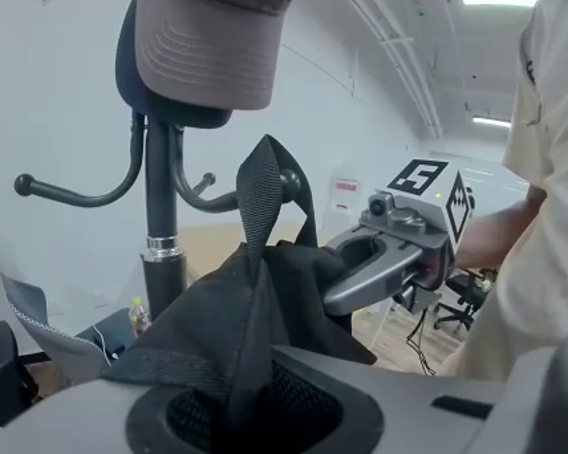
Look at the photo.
**Question:** Tell me the depth offset from pixel [333, 369] to pixel [163, 193]. (Unit: cm) Answer in JSON.
**Answer:** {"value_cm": 8.9}

**Question:** So how far away from us is pixel [232, 226] in this picture (cm)? Answer in JSON.
**Answer:** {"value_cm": 127.2}

**Question:** How far is pixel [368, 118] from where the picture was taken (cm)? Answer in JSON.
**Answer:** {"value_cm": 240.3}

**Question:** Please tell me the depth of pixel [153, 302] as seen from the camera. (Unit: cm) Answer in JSON.
**Answer:** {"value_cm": 18.0}

